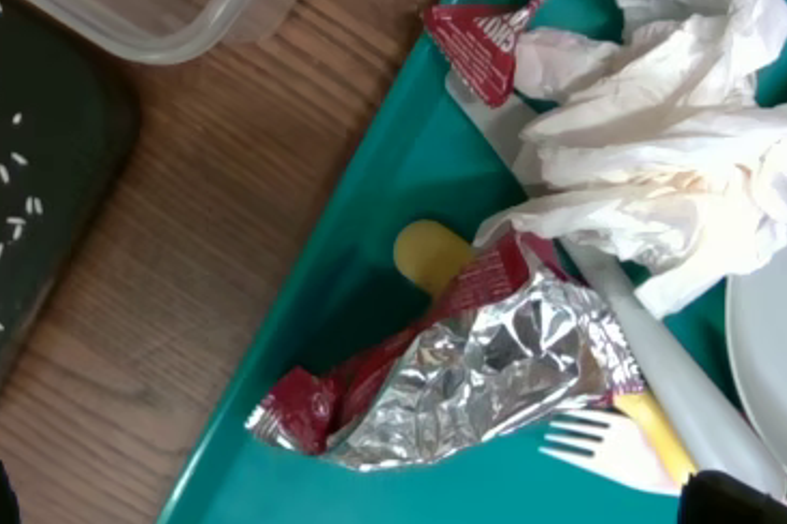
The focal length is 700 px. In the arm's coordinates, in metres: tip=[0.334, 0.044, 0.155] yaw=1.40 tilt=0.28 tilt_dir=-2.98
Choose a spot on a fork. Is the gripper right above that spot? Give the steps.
Fork: pixel (596, 441)
Going straight down, the gripper lands at: (390, 263)
Gap right in the image ~ 0.074 m
Gap up in the image ~ -0.061 m
Image right, in the arm's axes = (cos(yaw), sin(yaw)) = (cos(1.40), sin(1.40)) = (0.170, 0.985)
Image up, in the arm's axes = (-sin(yaw), cos(yaw)) = (-0.985, 0.170)
Move = gap right * image right + gap up * image up = 0.074 * (0.170, 0.985) + (-0.061) * (-0.985, 0.170) = (0.073, 0.063) m
Goal = tip + move = (0.334, 0.044) + (0.073, 0.063) = (0.407, 0.107) m
Distance to move = sqrt(0.073**2 + 0.063**2) = 0.096 m
Lined up (within 0.02 m)? 0.096 >= 0.02, so no
